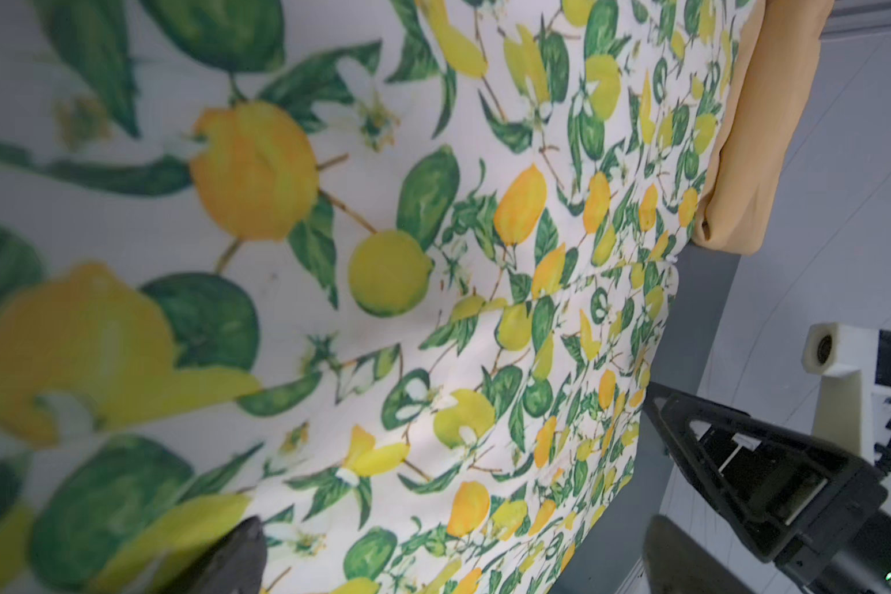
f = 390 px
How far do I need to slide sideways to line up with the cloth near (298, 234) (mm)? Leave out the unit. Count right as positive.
-31
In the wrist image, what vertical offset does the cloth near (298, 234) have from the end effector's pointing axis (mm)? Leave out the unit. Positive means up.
+67
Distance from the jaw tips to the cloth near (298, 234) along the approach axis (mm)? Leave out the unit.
20
